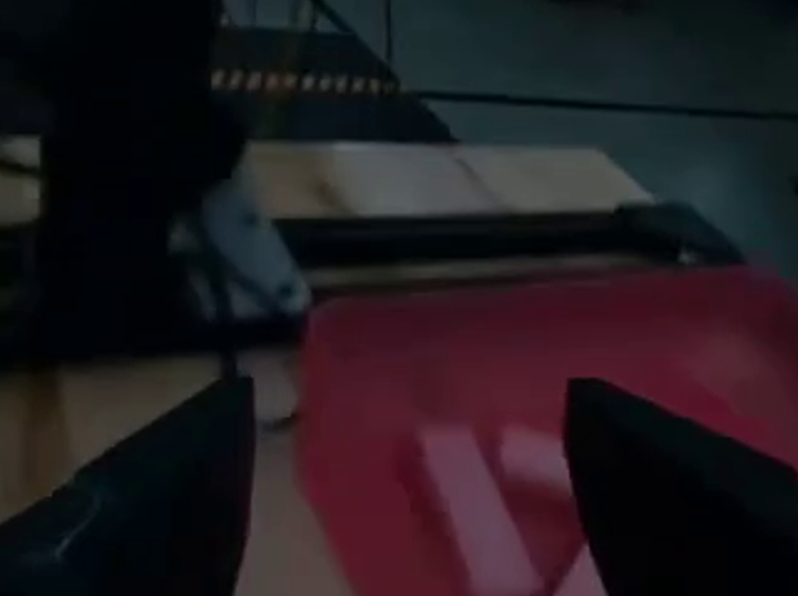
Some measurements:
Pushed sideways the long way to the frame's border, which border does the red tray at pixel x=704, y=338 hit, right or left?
left

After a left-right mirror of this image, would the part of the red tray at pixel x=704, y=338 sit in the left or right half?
left

